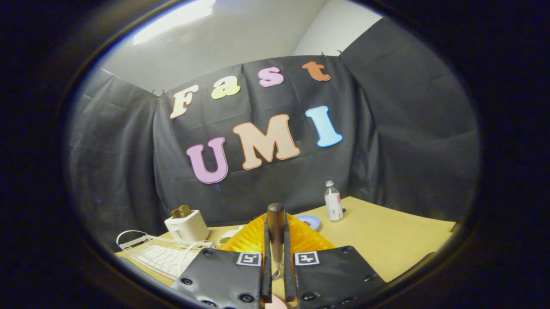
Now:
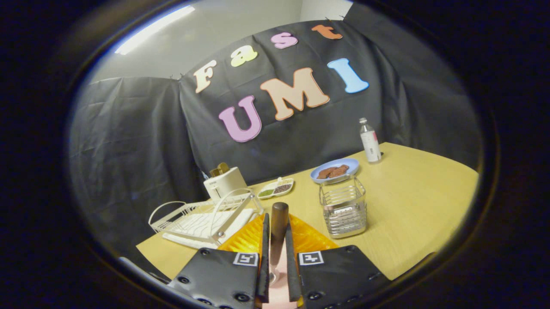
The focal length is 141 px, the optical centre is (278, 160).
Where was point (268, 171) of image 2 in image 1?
[230, 216]
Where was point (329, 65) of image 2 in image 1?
[307, 113]
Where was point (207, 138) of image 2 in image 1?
[172, 171]
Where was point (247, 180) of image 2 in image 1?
[208, 221]
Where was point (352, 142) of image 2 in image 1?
[316, 197]
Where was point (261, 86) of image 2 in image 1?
[234, 129]
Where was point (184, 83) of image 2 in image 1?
[162, 103]
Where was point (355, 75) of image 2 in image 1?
[330, 126]
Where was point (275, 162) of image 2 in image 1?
[236, 208]
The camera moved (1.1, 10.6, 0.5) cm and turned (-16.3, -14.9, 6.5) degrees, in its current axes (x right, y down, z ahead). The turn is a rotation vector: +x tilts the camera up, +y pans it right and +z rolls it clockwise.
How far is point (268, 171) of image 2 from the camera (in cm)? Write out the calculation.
Match in image 1: (230, 216)
Lens distortion: too large to triangulate
Depth ≈ 94.8 cm
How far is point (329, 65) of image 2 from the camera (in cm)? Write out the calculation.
Match in image 1: (307, 113)
Lens distortion: too large to triangulate
Depth ≈ 66.4 cm
